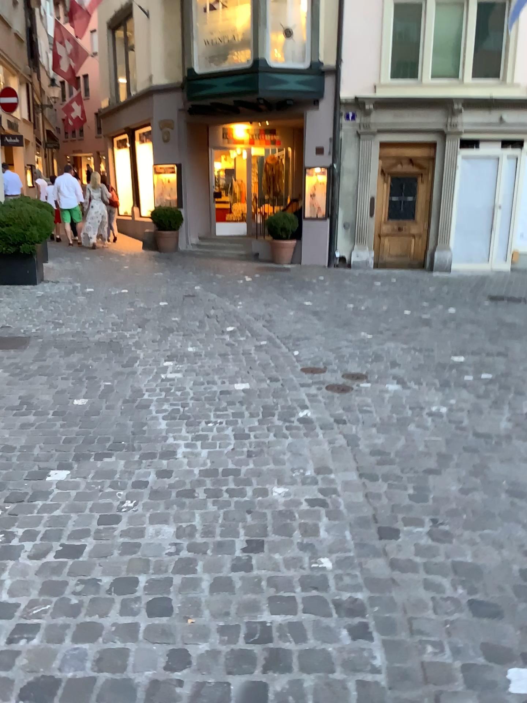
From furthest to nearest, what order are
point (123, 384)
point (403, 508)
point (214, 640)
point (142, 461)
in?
point (123, 384) → point (142, 461) → point (403, 508) → point (214, 640)

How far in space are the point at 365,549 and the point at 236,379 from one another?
7.23ft

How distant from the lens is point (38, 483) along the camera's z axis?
8.74 feet

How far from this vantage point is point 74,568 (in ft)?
6.76

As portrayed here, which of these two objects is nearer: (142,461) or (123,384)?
(142,461)

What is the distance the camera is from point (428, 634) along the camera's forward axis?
5.86 ft

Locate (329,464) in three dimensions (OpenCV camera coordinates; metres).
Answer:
(0.34, 0.61, 2.94)

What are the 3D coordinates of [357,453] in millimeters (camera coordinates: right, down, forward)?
(497, 575, 3066)

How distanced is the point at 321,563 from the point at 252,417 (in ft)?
4.87

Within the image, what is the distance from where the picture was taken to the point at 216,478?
276 cm

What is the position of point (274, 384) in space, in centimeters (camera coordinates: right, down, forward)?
(9, 29, 416)

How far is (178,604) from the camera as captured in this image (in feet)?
6.22

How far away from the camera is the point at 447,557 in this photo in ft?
7.16

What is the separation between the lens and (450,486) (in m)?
2.72

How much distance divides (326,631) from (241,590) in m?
0.33

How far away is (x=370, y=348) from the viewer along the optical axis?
479cm

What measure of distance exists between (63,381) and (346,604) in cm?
284

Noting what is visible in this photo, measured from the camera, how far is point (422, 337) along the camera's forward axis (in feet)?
16.3

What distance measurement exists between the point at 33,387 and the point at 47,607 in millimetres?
2343

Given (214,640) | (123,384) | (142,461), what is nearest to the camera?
(214,640)

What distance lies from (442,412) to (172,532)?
1985mm

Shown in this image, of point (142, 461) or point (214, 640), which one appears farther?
point (142, 461)
